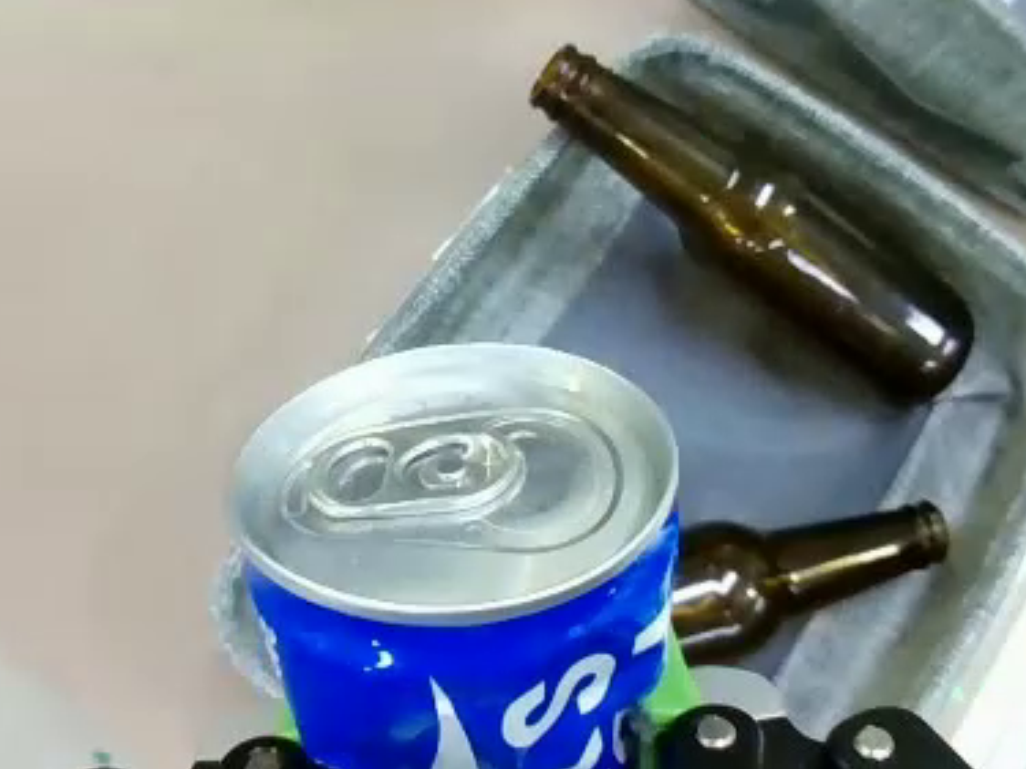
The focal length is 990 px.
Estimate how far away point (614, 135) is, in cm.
32.8
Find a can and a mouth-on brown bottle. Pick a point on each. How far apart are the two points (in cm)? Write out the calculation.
Can: pixel (458, 529), depth ≈ 10.7 cm
Mouth-on brown bottle: pixel (879, 305), depth ≈ 33.5 cm
Offset across the image ≈ 16.3 cm
Depth offset = 33.5 − 10.7 = 22.8 cm
Total distance = √(offset across the image² + depth offset²) = √(16.3² + 22.8²) = 28.0 cm
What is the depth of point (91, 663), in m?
0.39
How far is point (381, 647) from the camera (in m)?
0.10
